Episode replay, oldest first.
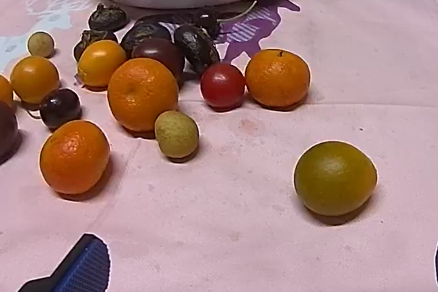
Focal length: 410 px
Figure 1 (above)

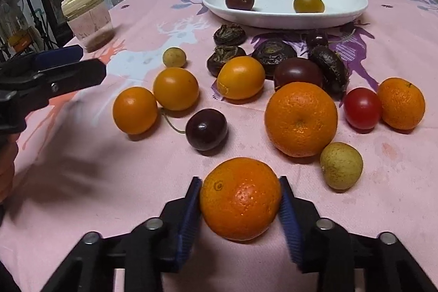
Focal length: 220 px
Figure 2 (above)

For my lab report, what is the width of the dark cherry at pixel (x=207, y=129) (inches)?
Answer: 1.2 inches.
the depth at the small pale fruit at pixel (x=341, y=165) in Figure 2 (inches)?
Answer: 4.3 inches.
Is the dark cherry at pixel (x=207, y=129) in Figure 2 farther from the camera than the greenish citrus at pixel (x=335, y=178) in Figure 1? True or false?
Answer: False.
